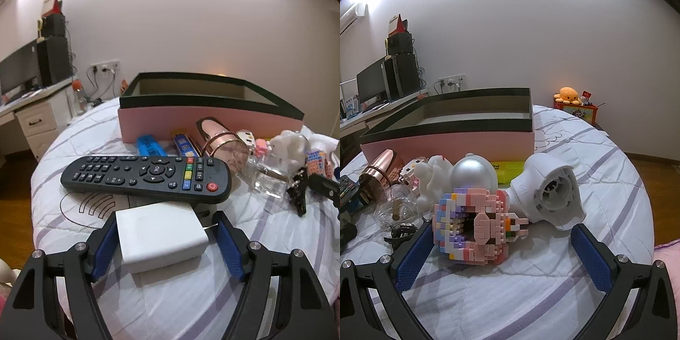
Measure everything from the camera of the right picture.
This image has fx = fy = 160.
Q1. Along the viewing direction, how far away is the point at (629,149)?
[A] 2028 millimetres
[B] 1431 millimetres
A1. [B] 1431 millimetres

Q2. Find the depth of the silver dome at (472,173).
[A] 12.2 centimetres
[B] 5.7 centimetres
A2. [A] 12.2 centimetres

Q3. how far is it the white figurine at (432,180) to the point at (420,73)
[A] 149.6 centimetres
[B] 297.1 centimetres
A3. [A] 149.6 centimetres

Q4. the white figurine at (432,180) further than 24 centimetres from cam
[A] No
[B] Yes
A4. [A] No

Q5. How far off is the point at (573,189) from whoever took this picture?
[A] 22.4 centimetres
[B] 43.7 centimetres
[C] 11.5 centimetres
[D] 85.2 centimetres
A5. [C] 11.5 centimetres

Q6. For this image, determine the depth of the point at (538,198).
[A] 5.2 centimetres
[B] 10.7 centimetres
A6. [B] 10.7 centimetres

